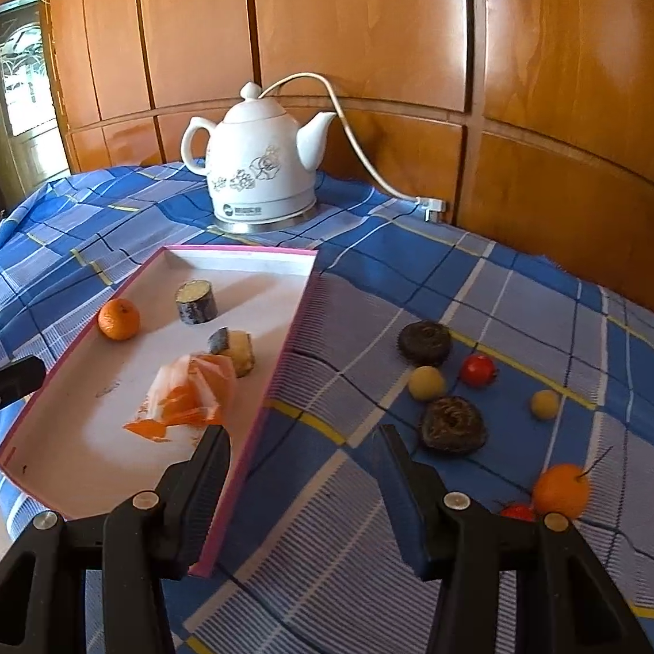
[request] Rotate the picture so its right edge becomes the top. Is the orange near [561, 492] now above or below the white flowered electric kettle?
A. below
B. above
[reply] B
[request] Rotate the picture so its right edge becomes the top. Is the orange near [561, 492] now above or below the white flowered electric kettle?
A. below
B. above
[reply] B
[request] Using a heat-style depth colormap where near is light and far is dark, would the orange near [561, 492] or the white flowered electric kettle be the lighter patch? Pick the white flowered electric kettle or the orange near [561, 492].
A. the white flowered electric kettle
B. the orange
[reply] B
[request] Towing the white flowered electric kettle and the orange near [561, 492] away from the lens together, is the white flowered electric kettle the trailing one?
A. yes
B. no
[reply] B
